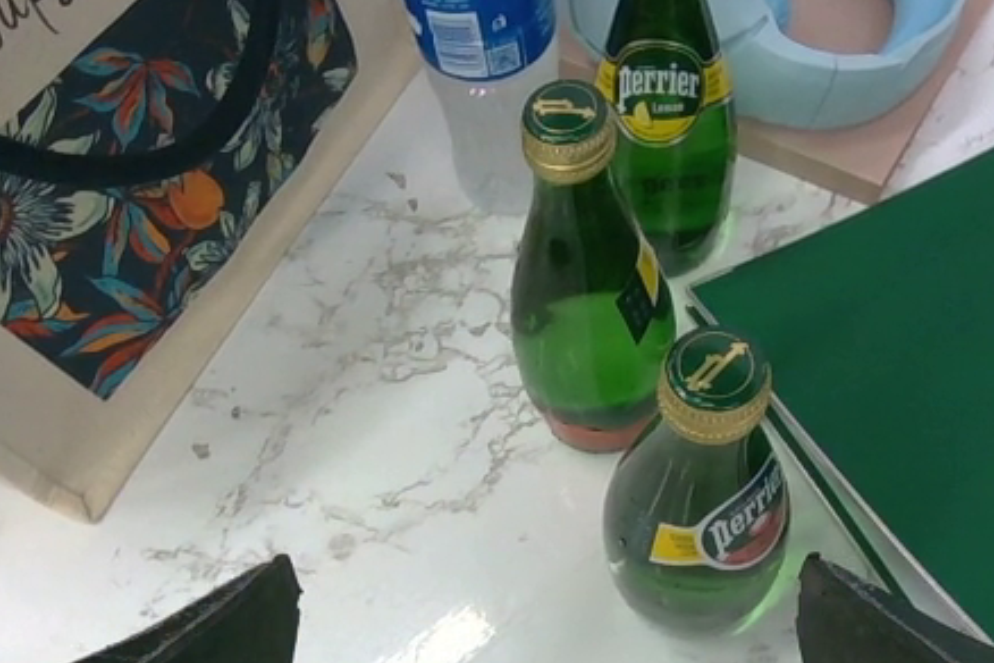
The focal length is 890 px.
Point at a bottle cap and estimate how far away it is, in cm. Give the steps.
Position in the image: (713, 393)
Edge pixels: (697, 442), (733, 334)
Size in pixels = sqrt((733 - 697)^2 + (442 - 334)^2) = 114 px
Physical size: about 2.8 cm
Depth = focal length * physical size / size in pixels = 890 * 2.8 / 114 = 21.9 cm
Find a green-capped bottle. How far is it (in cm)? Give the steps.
Position in the image: (593, 319)
Edge pixels: (516, 265), (656, 265)
Size in pixels = 656 - 516 = 140 px
Physical size: about 5.0 cm
Depth = focal length * physical size / size in pixels = 890 * 5.0 / 140 = 31.8 cm
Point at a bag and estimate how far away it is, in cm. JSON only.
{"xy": [44, 284], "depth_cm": 37.5}
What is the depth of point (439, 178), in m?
0.492
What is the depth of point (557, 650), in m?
0.383
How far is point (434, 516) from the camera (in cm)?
41.3
